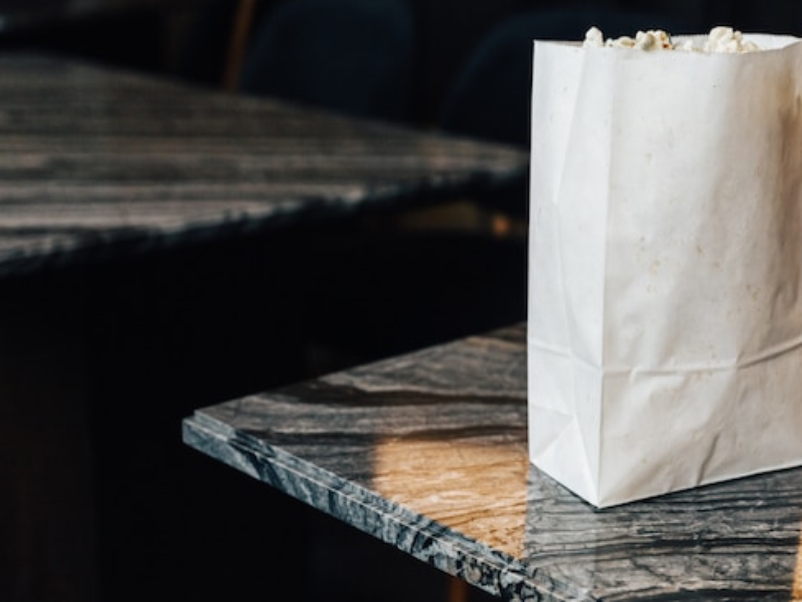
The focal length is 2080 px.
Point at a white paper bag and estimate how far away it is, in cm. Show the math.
Pixel: (669, 268)
Endpoints: (663, 492), (672, 51)
Size in the image = √((672 - 663)² + (492 - 51)²) = 441 px
Real size ≈ 22.5 cm
Depth = focal length × real size / size in the image = 2080 × 22.5 / 441 = 106.1 cm
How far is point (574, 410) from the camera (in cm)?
107.7
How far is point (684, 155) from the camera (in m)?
1.045
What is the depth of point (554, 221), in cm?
107.6
